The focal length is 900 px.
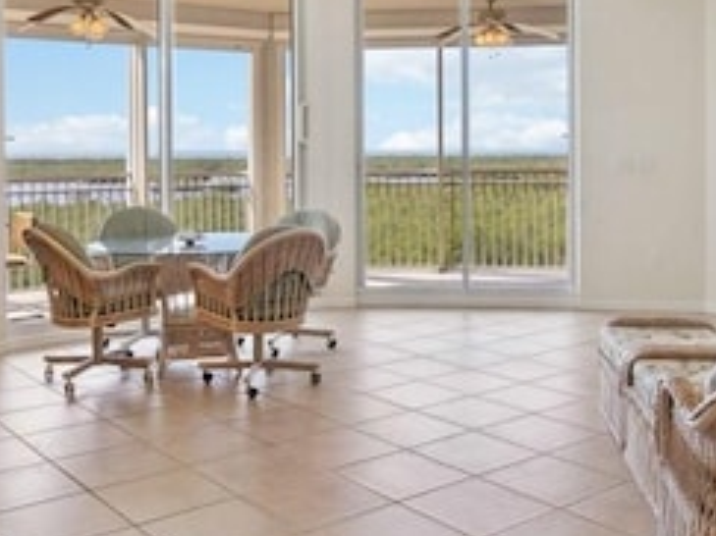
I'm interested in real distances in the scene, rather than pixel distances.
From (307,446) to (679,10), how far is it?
4.91m

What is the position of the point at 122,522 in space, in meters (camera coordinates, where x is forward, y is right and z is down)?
(3.30, -0.84, 0.89)

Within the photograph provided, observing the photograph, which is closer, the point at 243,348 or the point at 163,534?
the point at 163,534

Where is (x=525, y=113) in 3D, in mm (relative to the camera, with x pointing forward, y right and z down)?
(7516, 1413, -1326)

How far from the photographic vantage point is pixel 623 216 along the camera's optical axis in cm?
730

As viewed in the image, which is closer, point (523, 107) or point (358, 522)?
point (358, 522)

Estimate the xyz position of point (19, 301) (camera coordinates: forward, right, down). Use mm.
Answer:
(6682, -2517, 230)

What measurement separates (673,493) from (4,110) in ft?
15.8

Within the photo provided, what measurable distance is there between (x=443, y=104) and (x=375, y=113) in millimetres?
587

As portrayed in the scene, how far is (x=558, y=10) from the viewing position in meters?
7.44

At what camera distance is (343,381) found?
526 centimetres

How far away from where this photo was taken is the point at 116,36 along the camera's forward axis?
6.60 meters

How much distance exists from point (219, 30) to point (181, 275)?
3.04 meters

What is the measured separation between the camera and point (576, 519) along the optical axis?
332 cm

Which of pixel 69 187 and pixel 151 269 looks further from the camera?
pixel 69 187

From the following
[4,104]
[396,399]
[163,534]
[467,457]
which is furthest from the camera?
[4,104]

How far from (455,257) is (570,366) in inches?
94.2

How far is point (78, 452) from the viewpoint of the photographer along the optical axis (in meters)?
4.05

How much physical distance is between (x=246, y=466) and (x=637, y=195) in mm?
4589

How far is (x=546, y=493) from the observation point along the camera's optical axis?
357 centimetres

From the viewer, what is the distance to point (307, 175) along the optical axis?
738cm

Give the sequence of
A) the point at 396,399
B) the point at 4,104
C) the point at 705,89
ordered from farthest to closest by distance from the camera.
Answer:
the point at 705,89 > the point at 4,104 > the point at 396,399

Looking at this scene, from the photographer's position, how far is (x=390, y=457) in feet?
13.0
